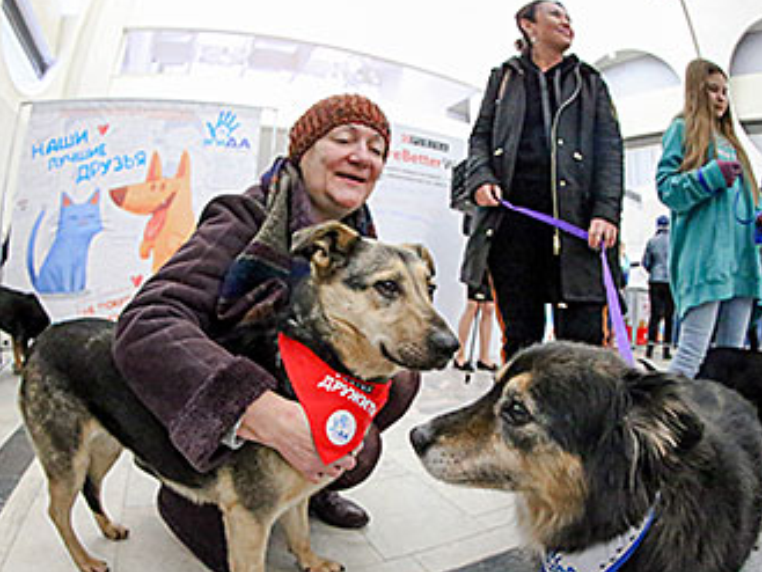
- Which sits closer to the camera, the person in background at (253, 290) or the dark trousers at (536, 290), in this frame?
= person in background
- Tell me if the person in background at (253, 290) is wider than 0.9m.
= no
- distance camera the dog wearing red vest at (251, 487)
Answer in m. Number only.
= 1.24
